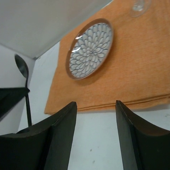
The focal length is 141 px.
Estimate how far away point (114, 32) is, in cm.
41.2
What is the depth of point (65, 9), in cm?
56.4
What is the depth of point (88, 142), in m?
0.354
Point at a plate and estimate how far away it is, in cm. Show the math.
Pixel: (90, 47)
Edges: (71, 77), (108, 22)
Size in the image = sqrt((108 - 71)^2 + (77 - 22)^2) = 66 px
True size: about 19.6 cm
Distance = focal length * true size / size in the image = 141 * 19.6 / 66 = 41.9 cm
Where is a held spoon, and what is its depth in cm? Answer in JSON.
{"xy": [22, 67], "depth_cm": 28.1}
